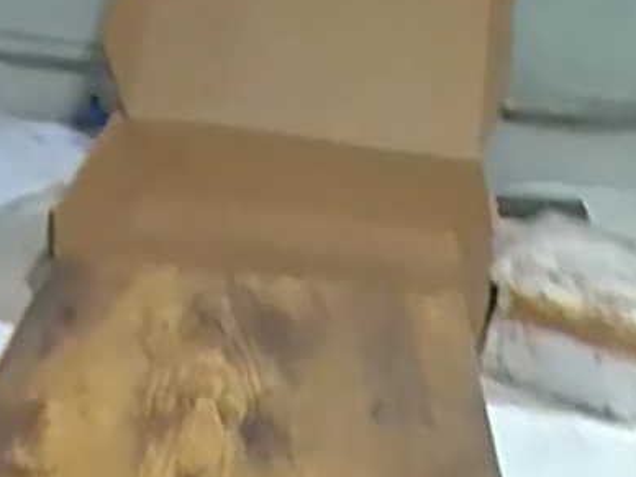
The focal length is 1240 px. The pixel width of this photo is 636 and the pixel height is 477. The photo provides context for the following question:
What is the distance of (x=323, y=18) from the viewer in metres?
1.385

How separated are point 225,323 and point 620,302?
1.013 feet

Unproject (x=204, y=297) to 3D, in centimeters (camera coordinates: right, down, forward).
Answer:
(-7.4, 3.8, 80.5)

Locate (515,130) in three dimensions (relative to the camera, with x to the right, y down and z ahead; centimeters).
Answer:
(22.1, -12.1, 139.1)

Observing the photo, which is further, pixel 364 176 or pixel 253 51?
pixel 253 51

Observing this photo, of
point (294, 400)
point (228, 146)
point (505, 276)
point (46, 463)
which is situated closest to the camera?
point (46, 463)

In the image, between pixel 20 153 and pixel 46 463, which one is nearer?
pixel 46 463

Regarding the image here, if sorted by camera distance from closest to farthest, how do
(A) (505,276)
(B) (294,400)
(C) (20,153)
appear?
(B) (294,400)
(A) (505,276)
(C) (20,153)

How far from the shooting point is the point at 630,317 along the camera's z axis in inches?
35.85

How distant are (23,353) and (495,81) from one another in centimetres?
70.5

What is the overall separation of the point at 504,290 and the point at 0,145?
64.9cm

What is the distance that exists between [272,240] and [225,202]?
6.0 centimetres

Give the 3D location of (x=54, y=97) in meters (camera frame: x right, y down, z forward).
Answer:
(-0.323, -0.173, 1.529)

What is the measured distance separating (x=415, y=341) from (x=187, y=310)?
0.146 metres

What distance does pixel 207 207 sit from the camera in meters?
1.148

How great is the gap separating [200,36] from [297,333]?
0.684 m

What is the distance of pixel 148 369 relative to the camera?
2.278 ft

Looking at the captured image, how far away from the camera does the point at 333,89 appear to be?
1423mm

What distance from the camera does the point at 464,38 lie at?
1386 millimetres

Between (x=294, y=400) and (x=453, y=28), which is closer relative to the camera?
(x=294, y=400)

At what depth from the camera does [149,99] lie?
1410 mm

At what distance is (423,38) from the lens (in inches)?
54.92

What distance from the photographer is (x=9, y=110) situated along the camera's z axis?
1518mm
